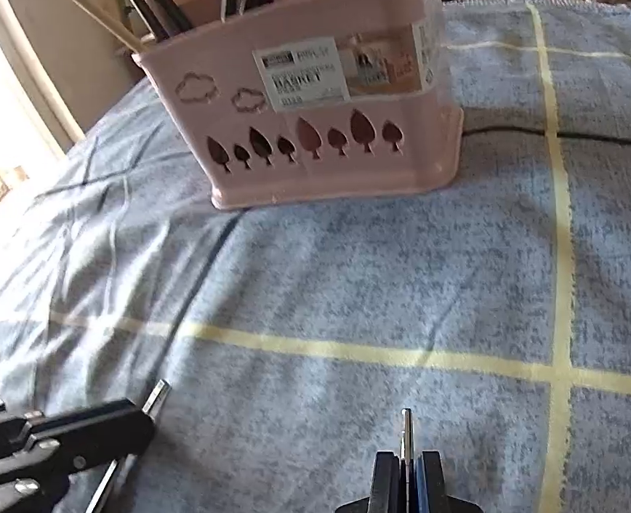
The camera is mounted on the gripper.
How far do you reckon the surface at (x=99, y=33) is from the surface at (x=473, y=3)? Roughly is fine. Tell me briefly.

Straight line: 1.35 metres.

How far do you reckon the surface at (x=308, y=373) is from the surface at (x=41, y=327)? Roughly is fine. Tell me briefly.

Straight line: 0.21 metres.

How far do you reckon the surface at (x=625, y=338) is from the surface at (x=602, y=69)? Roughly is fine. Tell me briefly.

Straight line: 0.25 metres.

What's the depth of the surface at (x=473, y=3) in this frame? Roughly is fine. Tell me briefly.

The camera is 0.42 metres from the surface at (x=473, y=3).

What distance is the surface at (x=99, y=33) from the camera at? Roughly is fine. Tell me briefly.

Around 1.28 metres.

